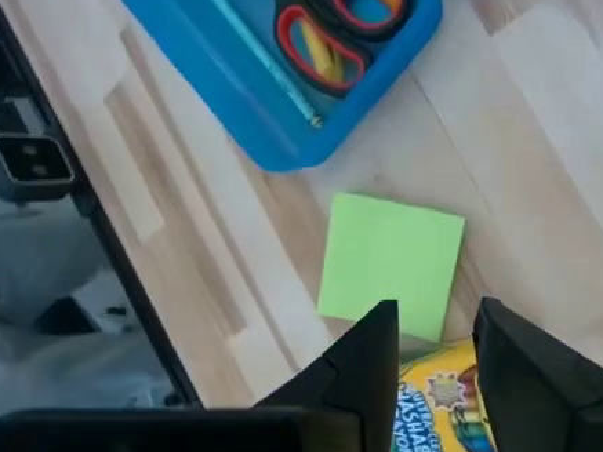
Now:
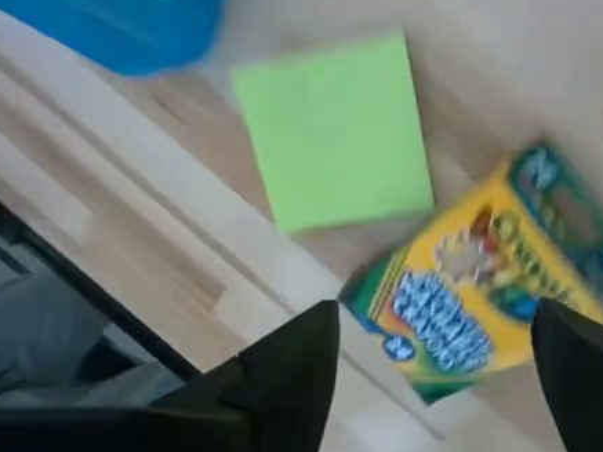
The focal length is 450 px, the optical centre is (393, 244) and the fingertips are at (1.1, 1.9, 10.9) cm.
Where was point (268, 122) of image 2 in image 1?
[347, 237]
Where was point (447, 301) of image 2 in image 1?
[424, 416]
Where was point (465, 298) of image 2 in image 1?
[438, 420]
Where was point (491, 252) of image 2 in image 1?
[468, 397]
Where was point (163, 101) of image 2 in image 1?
[269, 180]
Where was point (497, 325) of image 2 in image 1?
[453, 448]
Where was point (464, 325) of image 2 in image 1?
[429, 438]
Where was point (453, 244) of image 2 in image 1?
[444, 379]
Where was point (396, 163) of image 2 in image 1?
[424, 302]
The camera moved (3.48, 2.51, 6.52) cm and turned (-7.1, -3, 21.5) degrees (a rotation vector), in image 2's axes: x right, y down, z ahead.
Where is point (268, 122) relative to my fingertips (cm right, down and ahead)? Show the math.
Match in image 1: (347, 237)
Lens distortion: small
Without the rotation = (347, 237) rotated by (7.1, 3, -21.5) degrees = (360, 195)
Shift in x = 360 − 268 = 92 px
Pixels from centre = 360 − 393 = -33 px
Depth = (focal length × move right − pixels from centre × move ahead) ÷ shift = (450 × 3.48 − (-33) × 6.52) ÷ 92 = (1566 − (-215.16)) ÷ 92 = 1781.16 ÷ 92 = 19.4 cm
Right of the camera = (x − centre x) × depth ÷ focal length = (268 − 393) × 19.4 ÷ 450 = -5.4 cm
Down from the camera = (y − centre y) × depth ÷ focal length = (122 − 244) × 19.4 ÷ 450 = -5.3 cm
From the fingertips = (right, down, depth) − fingertips = (-5.4, -5.3, 19.4) − (1.1, 1.9, 10.9) = (-6.5, -7.2, 8.5) cm
If I closed now, would that point be between the fingertips? no
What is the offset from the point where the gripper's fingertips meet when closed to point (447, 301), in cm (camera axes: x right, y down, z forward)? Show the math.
Match in image 1: (424, 416)
Lens distortion: small
Without the rotation = (424, 416) rotated by (7.1, 3, -21.5) degrees = (495, 330)
Shift in x = 495 − 447 = 48 px
Pixels from centre = 495 − 393 = 102 px
Depth = (focal length × move right − pixels from centre × move ahead) ÷ shift = (450 × 3.48 − 102 × 6.52) ÷ 48 = (1566 − 665.04) ÷ 48 = 900.96 ÷ 48 = 18.8 cm
Right of the camera = (x − centre x) × depth ÷ focal length = (447 − 393) × 18.8 ÷ 450 = 2.3 cm
Down from the camera = (y − centre y) × depth ÷ focal length = (301 − 244) × 18.8 ÷ 450 = 2.4 cm
From the fingertips = (right, down, depth) − fingertips = (2.3, 2.4, 18.8) − (1.1, 1.9, 10.9) = (1.2, 0.5, 7.9) cm
If I closed now, would that point be between the fingertips? no
